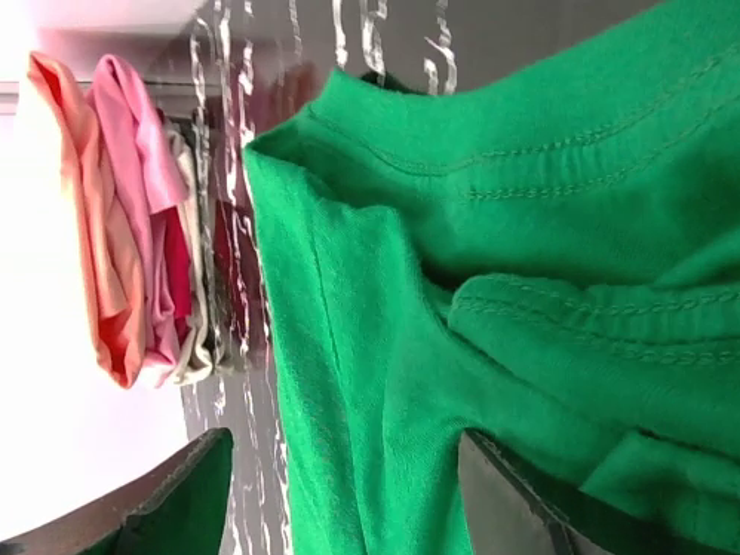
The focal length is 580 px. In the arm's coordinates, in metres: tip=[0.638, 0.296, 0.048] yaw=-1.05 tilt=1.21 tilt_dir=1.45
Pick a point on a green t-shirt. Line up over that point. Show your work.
Green t-shirt: pixel (561, 258)
Going straight down, the gripper lands at: (398, 427)
Error right in the picture ≈ 0.043 m
Error up in the picture ≈ 0.048 m
Picture right, in the arm's axes = (cos(yaw), sin(yaw)) = (cos(-1.05), sin(-1.05)) = (0.498, -0.867)
Picture up, in the arm's axes = (-sin(yaw), cos(yaw)) = (0.867, 0.498)
Move = error right × picture right + error up × picture up = 0.043 × (0.498, -0.867) + 0.048 × (0.867, 0.498) = (0.063, -0.013) m
New position = tip + move = (0.638, 0.296) + (0.063, -0.013) = (0.701, 0.283) m
Distance to move = √(0.063² + (-0.013)²) = 0.064 m
Lined up already (within 0.02 m)? 0.064 ≥ 0.02, so no
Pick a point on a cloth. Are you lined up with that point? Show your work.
Cloth: pixel (57, 119)
Going straight down, the gripper lands at: (398, 427)
Error right in the picture ≈ -0.314 m
Error up in the picture ≈ 0.110 m
Picture right, in the arm's axes = (cos(yaw), sin(yaw)) = (cos(-1.05), sin(-1.05)) = (0.498, -0.867)
Picture up, in the arm's axes = (-sin(yaw), cos(yaw)) = (0.867, 0.498)
Move = error right × picture right + error up × picture up = -0.314 × (0.498, -0.867) + 0.110 × (0.867, 0.498) = (-0.061, 0.327) m
New position = tip + move = (0.638, 0.296) + (-0.061, 0.327) = (0.577, 0.623) m
Distance to move = √((-0.061)² + 0.327²) = 0.333 m
Lined up (within 0.02 m)? 0.333 ≥ 0.02, so no
